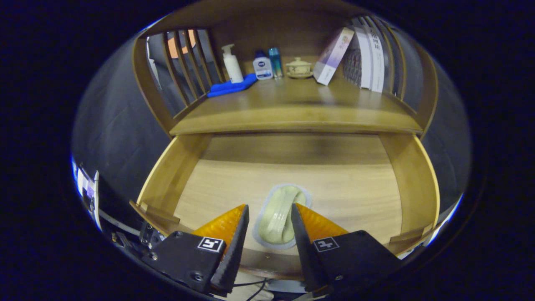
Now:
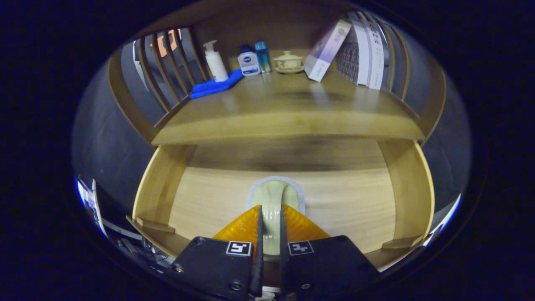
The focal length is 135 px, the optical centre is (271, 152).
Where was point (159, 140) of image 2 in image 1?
[177, 129]
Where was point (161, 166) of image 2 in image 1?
[176, 154]
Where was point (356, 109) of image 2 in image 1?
[361, 106]
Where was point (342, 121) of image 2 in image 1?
[345, 115]
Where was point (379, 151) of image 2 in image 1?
[382, 148]
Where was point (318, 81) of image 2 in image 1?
[326, 84]
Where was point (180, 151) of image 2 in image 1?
[195, 143]
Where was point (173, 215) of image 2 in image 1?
[180, 205]
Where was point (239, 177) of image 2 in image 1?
[251, 169]
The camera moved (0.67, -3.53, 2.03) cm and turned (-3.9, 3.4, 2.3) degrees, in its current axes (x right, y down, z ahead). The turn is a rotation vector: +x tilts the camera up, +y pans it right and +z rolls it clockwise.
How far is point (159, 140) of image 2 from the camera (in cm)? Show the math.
Match in image 1: (177, 129)
Lens distortion: too large to triangulate
Depth ~ 20.7 cm
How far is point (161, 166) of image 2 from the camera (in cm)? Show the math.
Match in image 1: (176, 154)
Lens distortion: too large to triangulate
Depth ~ 22.0 cm
